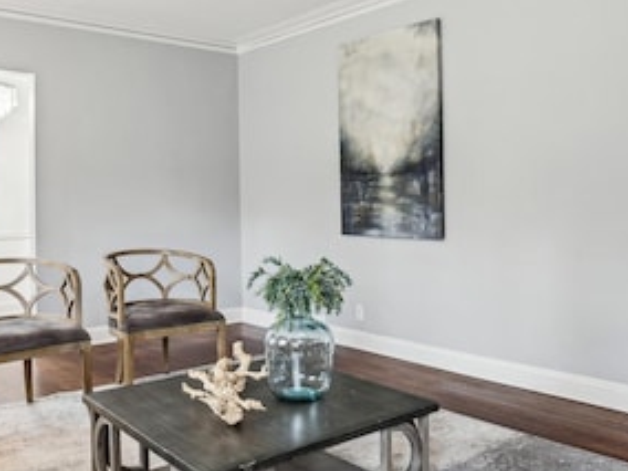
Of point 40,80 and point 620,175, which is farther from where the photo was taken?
point 40,80

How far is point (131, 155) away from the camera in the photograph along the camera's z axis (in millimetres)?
5616

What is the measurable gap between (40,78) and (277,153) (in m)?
1.97

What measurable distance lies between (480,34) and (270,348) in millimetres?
2603

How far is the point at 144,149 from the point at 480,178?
2.92 metres

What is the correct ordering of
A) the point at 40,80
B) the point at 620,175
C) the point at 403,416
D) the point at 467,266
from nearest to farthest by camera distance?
the point at 403,416 < the point at 620,175 < the point at 467,266 < the point at 40,80

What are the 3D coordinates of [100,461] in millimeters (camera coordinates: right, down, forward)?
(-786, 828, 2537)

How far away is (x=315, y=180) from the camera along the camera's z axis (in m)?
5.49

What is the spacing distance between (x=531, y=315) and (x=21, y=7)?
4162 millimetres

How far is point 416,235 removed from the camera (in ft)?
15.2

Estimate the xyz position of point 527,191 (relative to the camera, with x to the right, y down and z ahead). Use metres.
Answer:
(1.26, -0.27, 3.95)

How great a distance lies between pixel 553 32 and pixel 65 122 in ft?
12.0

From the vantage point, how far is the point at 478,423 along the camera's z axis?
3.39 metres

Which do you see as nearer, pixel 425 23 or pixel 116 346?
pixel 425 23

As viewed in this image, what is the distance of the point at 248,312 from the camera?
6.23m

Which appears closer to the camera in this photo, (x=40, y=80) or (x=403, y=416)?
(x=403, y=416)

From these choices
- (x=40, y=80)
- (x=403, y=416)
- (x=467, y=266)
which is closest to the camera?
(x=403, y=416)

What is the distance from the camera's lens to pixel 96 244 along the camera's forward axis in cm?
546

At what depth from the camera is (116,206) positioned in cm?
555

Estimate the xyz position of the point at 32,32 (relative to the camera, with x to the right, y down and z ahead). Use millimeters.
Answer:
(-2131, -1546, 5064)

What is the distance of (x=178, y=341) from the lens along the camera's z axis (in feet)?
17.9

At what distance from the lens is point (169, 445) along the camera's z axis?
2069mm

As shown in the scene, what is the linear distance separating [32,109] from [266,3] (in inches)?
76.7
